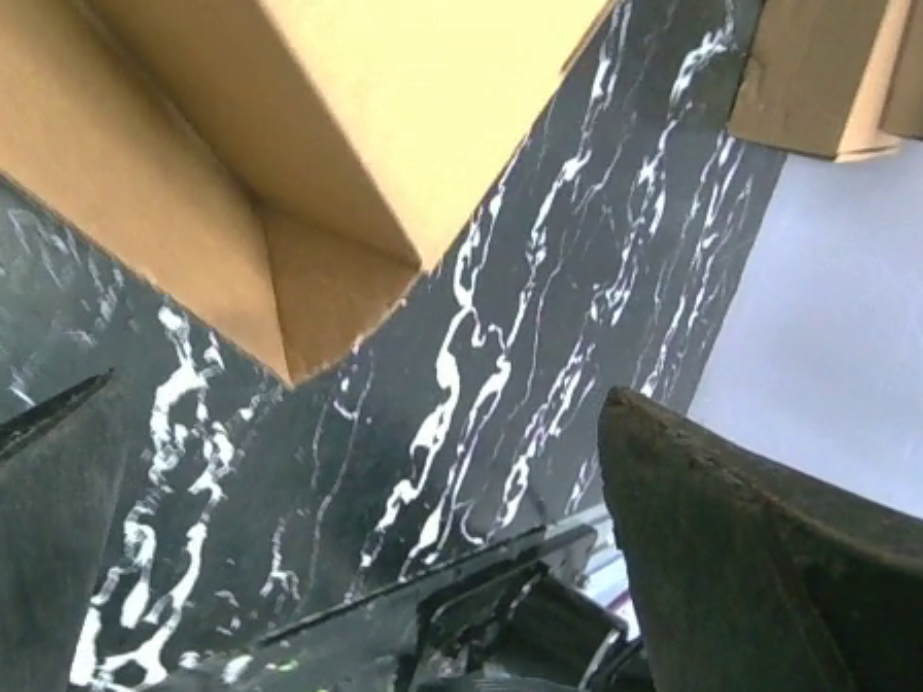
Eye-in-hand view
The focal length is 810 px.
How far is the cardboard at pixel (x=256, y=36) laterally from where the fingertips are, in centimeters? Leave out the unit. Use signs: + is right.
-1.6
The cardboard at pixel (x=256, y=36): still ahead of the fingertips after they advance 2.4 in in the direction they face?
No
